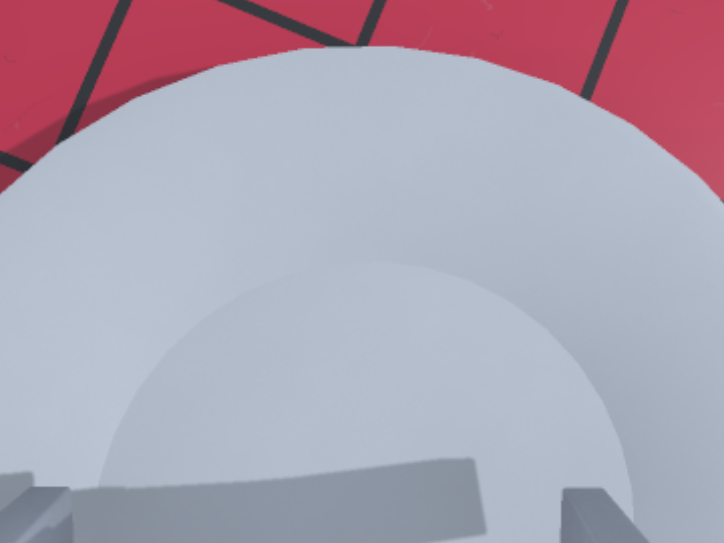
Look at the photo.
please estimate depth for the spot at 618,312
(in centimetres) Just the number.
15.0
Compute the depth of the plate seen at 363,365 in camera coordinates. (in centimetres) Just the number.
15.3
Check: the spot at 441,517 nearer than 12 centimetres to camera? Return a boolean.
false
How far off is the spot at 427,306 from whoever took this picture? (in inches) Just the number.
6.1
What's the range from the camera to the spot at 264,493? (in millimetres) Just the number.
152
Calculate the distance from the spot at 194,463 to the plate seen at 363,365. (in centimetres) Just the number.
4.0
